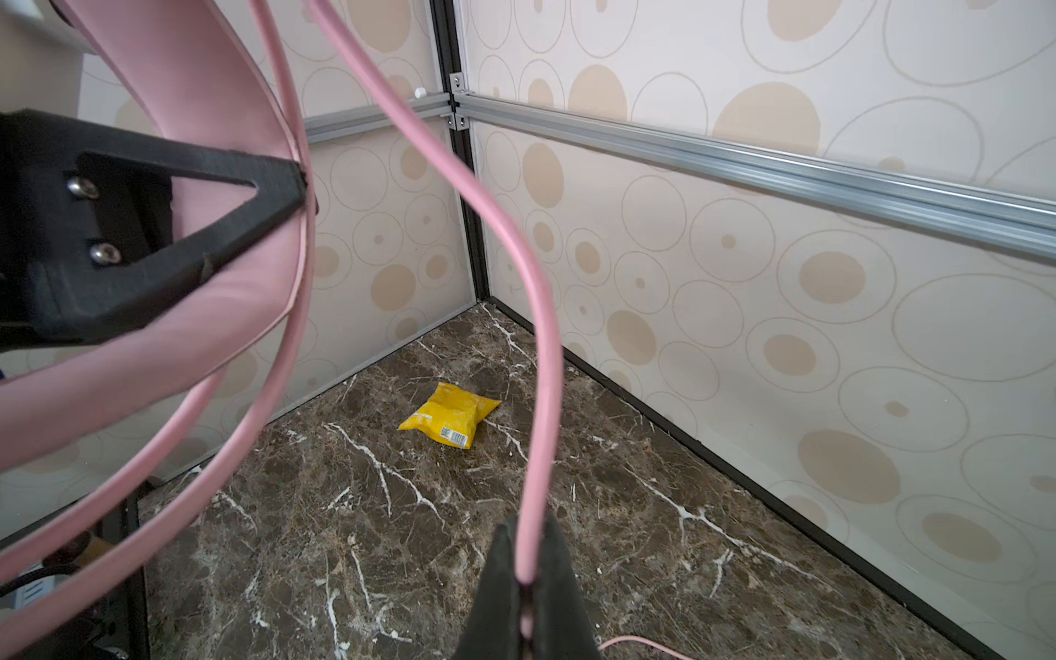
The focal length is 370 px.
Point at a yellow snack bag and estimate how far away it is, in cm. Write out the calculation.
Position in the image: (449, 416)
Endpoints: (439, 442), (458, 387)
Span in the image = √((458 − 439)² + (442 − 387)²) = 58 px
Physical span ≈ 10.0 cm
Depth = focal length × physical span / span in the image = 370 × 10.0 / 58 = 63.8 cm
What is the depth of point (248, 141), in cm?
14.1
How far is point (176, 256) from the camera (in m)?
0.129
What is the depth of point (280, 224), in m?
0.144
